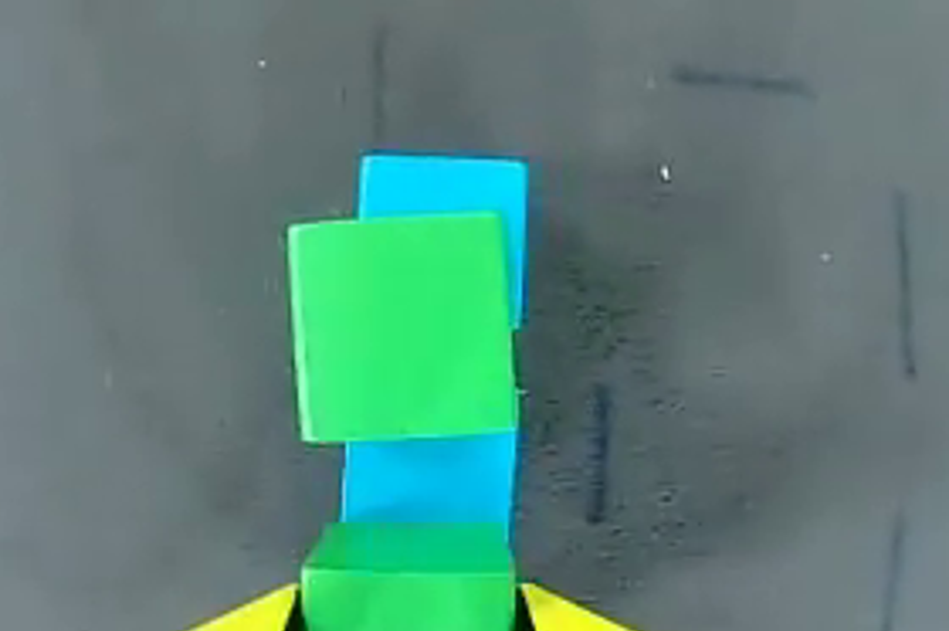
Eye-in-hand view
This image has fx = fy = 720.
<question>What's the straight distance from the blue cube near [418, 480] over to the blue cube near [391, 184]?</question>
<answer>About 5.2 cm.</answer>
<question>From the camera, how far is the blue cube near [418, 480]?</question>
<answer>About 12.4 cm.</answer>
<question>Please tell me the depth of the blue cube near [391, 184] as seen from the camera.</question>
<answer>About 12.4 cm.</answer>
